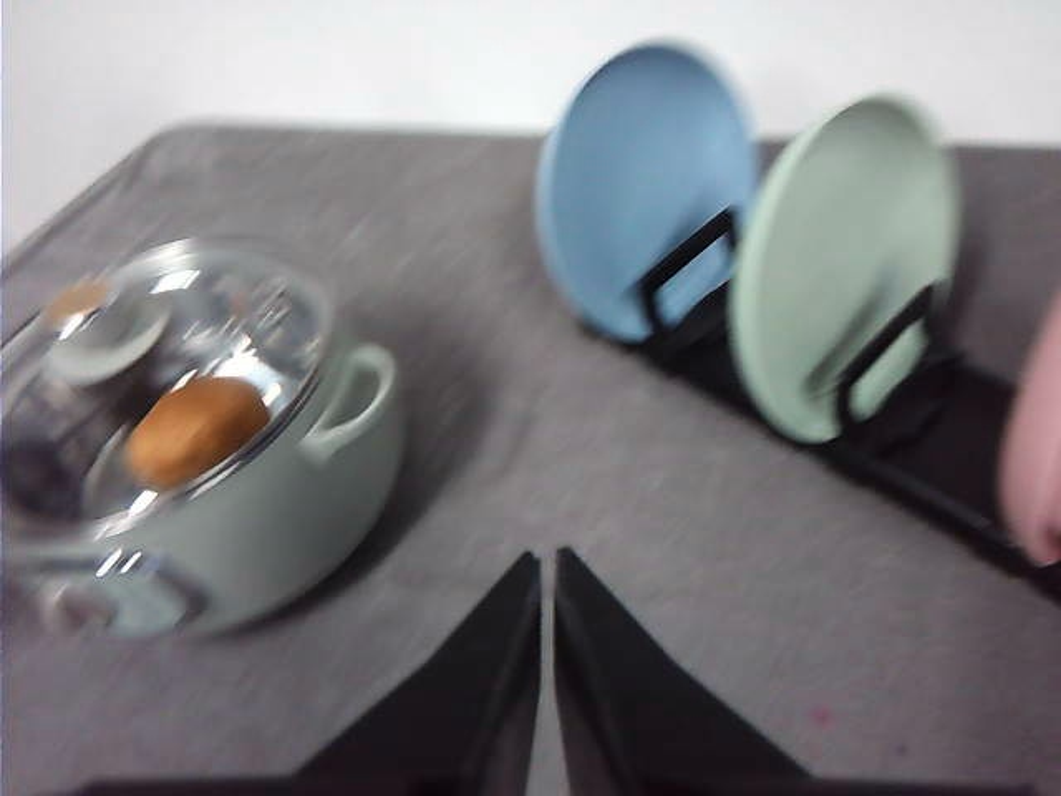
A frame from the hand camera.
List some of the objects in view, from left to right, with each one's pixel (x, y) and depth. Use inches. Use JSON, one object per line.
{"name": "orange bread roll", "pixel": [198, 425], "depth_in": 18.5}
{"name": "silver metal pot", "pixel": [226, 548], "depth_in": 16.0}
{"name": "blue plate", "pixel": [654, 145], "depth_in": 20.7}
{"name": "green plate", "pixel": [859, 214], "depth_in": 17.7}
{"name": "black dish rack", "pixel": [934, 446], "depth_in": 18.4}

